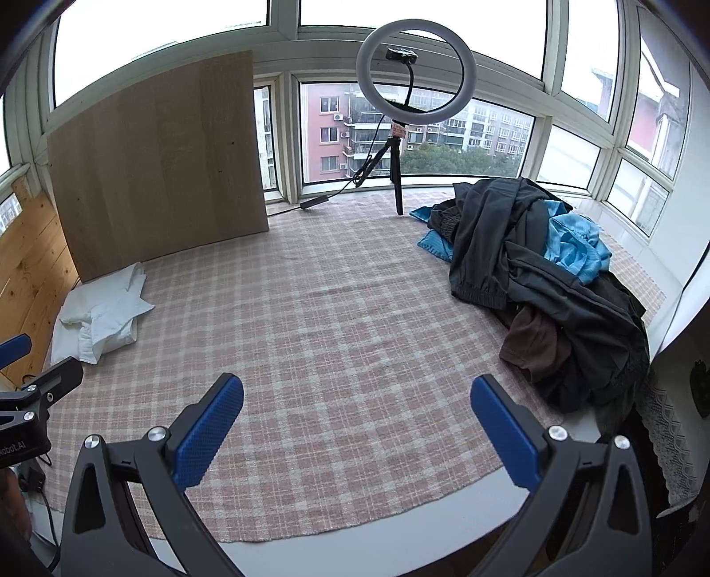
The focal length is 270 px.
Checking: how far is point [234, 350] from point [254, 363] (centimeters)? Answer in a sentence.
It's about 3.8 cm.
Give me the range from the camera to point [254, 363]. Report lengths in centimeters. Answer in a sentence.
I'd estimate 32.8 cm.
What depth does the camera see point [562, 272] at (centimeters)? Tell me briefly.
Close to 30.9 cm.
